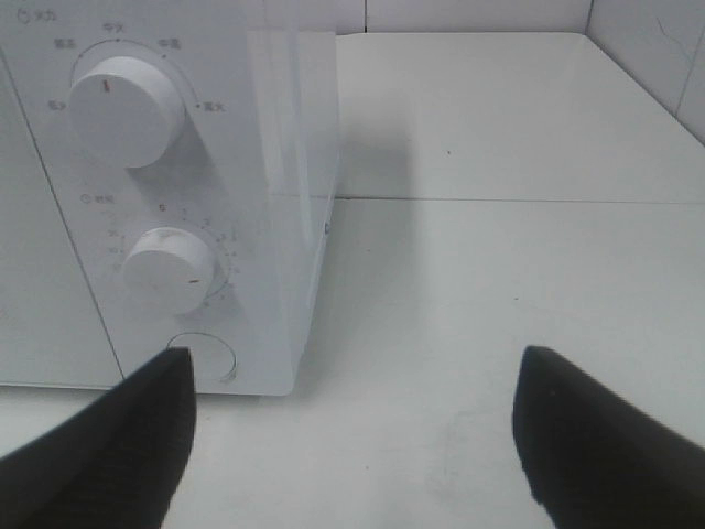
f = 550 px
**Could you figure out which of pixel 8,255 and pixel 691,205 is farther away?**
Of the pair pixel 8,255 and pixel 691,205, the one farther out is pixel 691,205.

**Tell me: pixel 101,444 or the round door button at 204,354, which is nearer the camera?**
Between pixel 101,444 and the round door button at 204,354, the one more in the foreground is pixel 101,444.

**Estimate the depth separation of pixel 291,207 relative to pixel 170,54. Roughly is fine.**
From the viewpoint, pixel 291,207 is farther than pixel 170,54 by approximately 8 cm.

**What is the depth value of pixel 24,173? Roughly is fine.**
Pixel 24,173 has a depth from the camera of 23 cm.

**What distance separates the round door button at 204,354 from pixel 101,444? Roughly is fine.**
The straight-line distance between the round door button at 204,354 and pixel 101,444 is 22 cm.

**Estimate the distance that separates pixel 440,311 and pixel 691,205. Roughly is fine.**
The Euclidean distance from pixel 440,311 to pixel 691,205 measures 29 cm.

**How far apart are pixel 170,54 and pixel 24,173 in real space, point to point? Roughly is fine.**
Going straight from pixel 170,54 to pixel 24,173 covers 9 cm.

